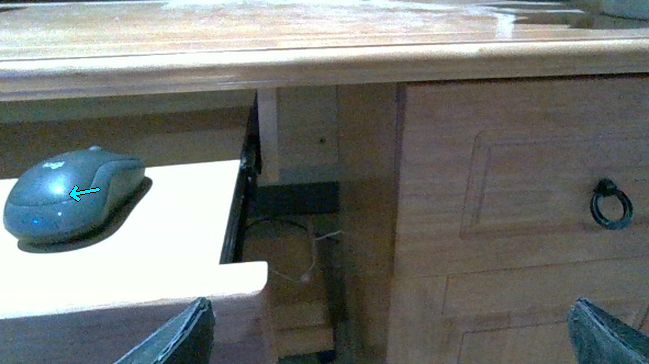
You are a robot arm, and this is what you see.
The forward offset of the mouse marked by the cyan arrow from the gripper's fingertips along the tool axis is 0.14 metres.
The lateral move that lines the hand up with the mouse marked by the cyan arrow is 0.16 metres left.
